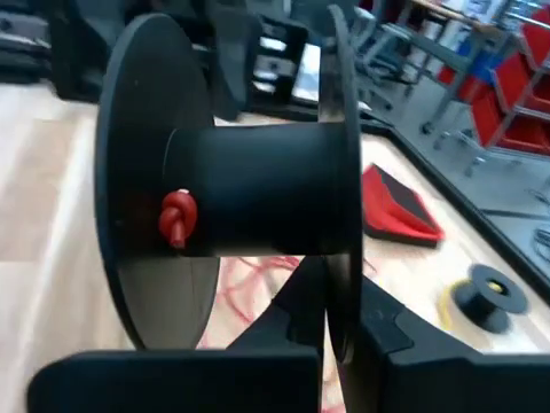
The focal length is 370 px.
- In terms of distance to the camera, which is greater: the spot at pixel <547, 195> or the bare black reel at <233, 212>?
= spot at pixel <547, 195>
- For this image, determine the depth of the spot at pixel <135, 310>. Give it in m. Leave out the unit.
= 0.08
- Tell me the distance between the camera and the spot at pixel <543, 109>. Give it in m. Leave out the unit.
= 2.73
